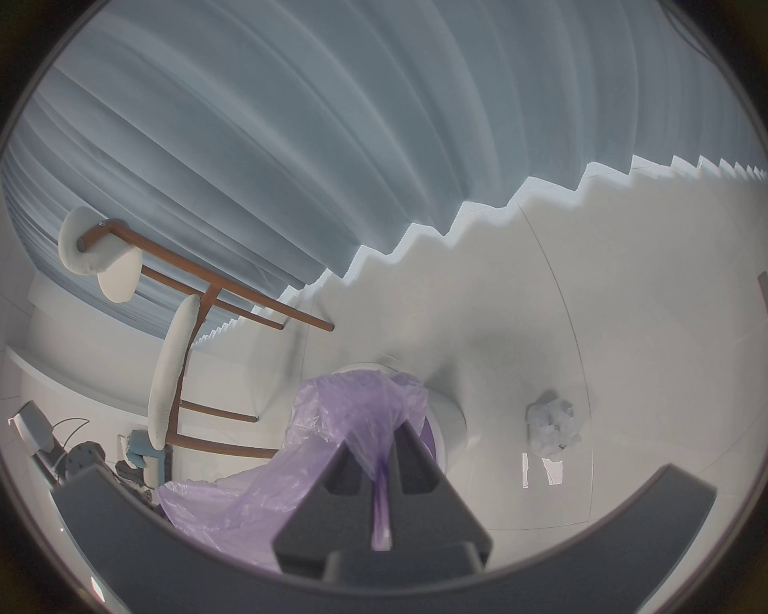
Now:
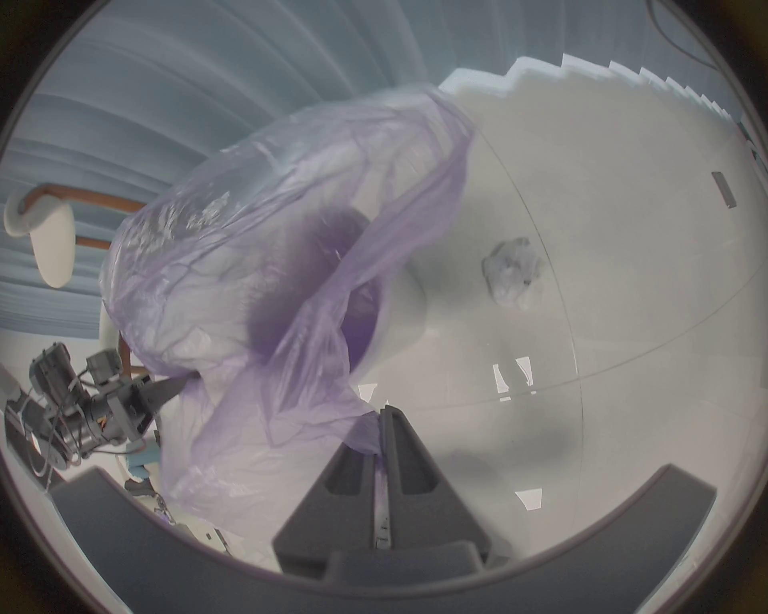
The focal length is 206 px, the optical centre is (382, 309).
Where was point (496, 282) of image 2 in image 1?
[535, 434]
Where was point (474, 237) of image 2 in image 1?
[524, 381]
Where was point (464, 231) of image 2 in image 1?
[515, 373]
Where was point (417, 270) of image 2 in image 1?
[464, 401]
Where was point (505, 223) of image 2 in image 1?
[556, 370]
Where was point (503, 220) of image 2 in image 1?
[555, 366]
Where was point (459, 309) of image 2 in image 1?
[495, 447]
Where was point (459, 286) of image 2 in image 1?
[500, 426]
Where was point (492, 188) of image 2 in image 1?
[549, 330]
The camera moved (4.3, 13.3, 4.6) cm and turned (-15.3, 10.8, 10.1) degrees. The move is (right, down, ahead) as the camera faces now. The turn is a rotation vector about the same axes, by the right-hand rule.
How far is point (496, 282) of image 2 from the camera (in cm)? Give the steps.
Same point in image 1: (535, 434)
Lens distortion: too large to triangulate
Depth by eye ≈ 31.7 cm
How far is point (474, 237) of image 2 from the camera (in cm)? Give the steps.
Same point in image 1: (524, 381)
Lens distortion: too large to triangulate
Depth by eye ≈ 36.7 cm
